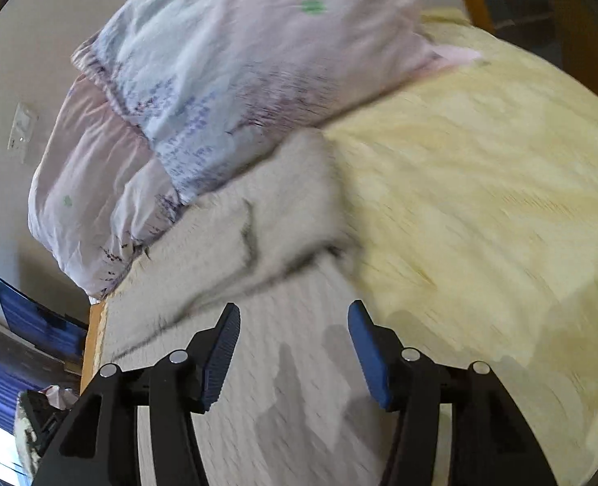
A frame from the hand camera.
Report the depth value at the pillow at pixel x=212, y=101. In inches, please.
It's roughly 9.6 in from the lens.
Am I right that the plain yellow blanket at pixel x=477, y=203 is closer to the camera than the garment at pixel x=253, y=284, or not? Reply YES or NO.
YES
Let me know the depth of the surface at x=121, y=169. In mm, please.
The surface at x=121, y=169 sits about 336 mm away.
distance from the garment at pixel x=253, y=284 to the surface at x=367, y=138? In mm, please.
Estimated: 172 mm.
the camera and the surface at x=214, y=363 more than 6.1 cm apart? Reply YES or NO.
YES
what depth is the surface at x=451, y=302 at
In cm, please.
11.8 cm.
